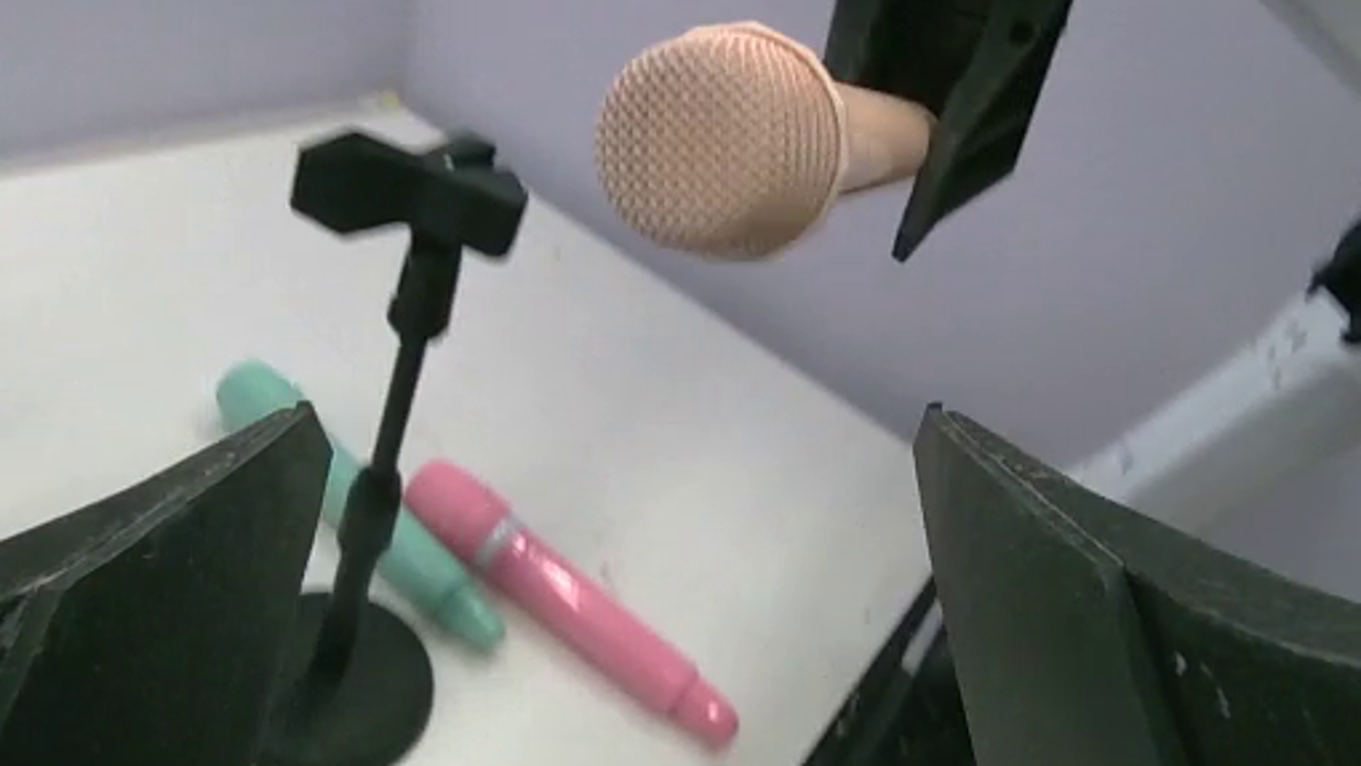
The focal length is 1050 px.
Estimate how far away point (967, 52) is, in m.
0.37
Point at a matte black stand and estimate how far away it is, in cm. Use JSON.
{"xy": [350, 713], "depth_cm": 50.6}
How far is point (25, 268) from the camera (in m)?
0.71
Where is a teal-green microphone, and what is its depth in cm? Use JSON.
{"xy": [417, 567], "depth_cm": 57.8}
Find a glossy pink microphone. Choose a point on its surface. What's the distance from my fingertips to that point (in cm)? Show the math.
Where the fingertips would meet: pixel (618, 438), depth ≈ 14.9 cm
Glossy pink microphone: pixel (471, 519), depth ≈ 60.7 cm
Ahead = object depth − fingertip depth = 60.7 − 14.9 = 45.8 cm
Right of the fingertips ≈ -10.5 cm
Down from the fingertips ≈ 10.5 cm
Distance = √(ahead² + right² + down²) = √(45.8² + (-10.5)² + 10.5²) = 48.1 cm
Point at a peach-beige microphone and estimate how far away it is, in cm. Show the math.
Location: (729, 140)
Opposite edges: (699, 254), (807, 48)
Span in the image = √((807 − 699)² + (254 − 48)²) = 233 px
True span ≈ 4.7 cm
Depth = focal length × true span ÷ span in the image = 1050 × 4.7 ÷ 233 = 21.2 cm
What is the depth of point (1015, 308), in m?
0.88
